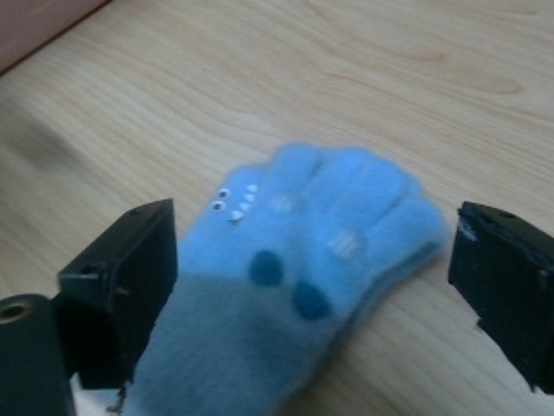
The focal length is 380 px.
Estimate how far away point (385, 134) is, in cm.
18.7
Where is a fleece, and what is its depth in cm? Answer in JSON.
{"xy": [291, 286], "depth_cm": 12.9}
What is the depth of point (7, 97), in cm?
22.9
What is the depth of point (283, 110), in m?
0.202
